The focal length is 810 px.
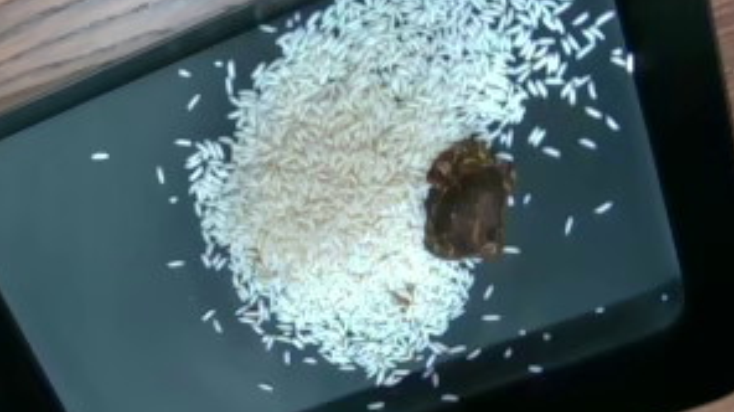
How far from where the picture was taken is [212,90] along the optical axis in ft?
0.950

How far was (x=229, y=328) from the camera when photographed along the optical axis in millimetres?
314

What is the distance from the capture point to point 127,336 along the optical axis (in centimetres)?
31.0

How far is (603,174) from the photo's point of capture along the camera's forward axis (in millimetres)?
317

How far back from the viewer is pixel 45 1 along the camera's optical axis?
0.909 ft

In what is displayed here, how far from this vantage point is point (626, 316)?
0.335 m

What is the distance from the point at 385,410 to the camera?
0.333m

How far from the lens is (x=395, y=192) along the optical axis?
300mm

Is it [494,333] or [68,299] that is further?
[494,333]

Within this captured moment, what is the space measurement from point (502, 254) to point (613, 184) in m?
0.047

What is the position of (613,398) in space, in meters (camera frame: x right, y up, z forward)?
(0.094, -0.075, 0.325)

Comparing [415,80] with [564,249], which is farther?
[564,249]

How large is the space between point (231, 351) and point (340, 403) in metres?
0.051

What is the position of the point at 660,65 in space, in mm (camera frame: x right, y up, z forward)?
(99, 47, 304)

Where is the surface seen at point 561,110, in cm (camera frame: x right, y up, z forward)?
(6.7, 3.3, 30.9)

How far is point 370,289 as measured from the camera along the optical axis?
1.031 feet

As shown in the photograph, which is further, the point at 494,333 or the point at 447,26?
the point at 494,333

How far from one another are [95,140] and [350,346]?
0.128 m

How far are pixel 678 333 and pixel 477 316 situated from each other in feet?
0.255

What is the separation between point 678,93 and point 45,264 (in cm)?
23.6

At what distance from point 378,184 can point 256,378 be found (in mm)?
94
